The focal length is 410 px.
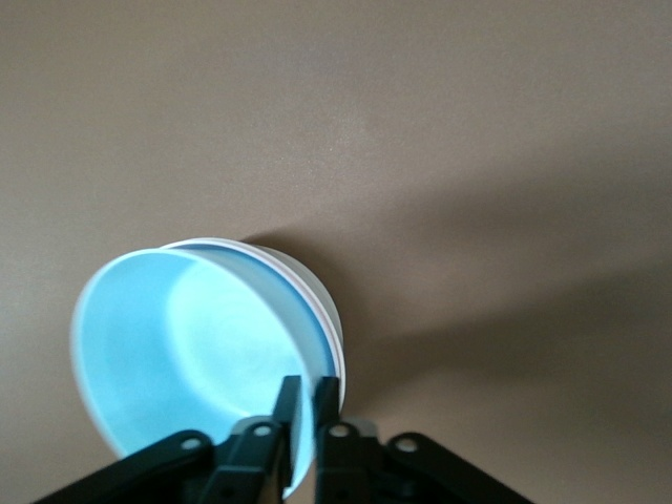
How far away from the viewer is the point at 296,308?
16.6 centimetres

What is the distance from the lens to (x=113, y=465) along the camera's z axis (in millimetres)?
102

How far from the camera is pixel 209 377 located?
0.210 metres

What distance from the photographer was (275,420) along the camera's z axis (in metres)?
0.125

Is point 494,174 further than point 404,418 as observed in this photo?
No

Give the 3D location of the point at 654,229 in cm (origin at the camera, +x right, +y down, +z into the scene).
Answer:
(14.0, -1.1, 17.8)

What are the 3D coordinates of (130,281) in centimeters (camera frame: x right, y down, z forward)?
(-9.4, 1.3, 18.3)

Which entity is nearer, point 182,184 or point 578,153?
point 578,153

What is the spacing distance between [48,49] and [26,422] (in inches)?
9.96

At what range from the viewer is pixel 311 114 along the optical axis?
0.680 ft

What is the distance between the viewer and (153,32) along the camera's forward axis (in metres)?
0.221

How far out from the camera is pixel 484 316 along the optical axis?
0.663ft

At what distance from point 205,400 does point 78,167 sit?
16.2 cm

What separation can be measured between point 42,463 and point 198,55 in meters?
0.303

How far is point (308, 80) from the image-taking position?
0.205 metres

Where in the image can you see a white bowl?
(316, 289)

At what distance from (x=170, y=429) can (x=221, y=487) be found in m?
0.119

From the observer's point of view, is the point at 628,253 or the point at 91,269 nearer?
the point at 628,253
